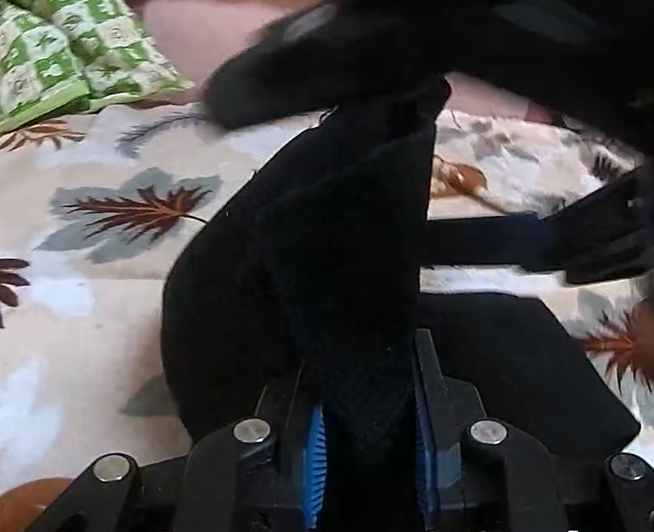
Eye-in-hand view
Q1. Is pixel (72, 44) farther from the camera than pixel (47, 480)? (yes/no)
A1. yes

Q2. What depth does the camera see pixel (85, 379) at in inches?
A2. 8.7

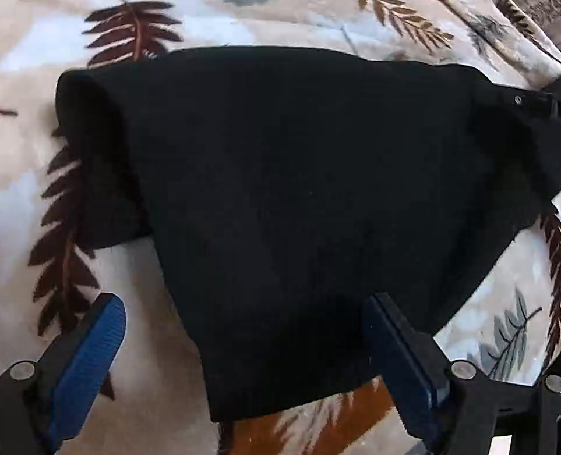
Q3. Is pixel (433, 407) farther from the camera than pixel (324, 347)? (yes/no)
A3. no

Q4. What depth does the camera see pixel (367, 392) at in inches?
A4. 6.3

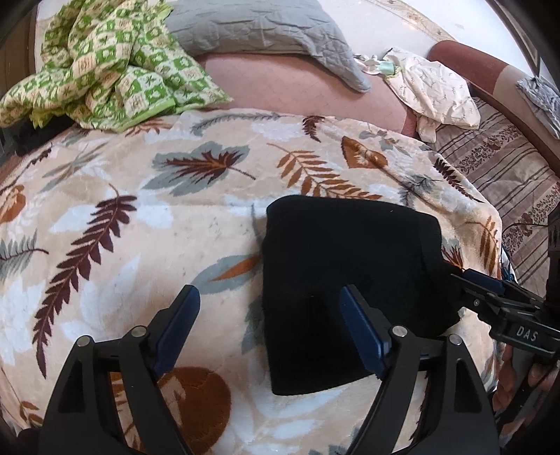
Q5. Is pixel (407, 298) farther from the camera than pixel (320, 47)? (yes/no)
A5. no

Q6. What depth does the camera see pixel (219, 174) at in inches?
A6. 11.0

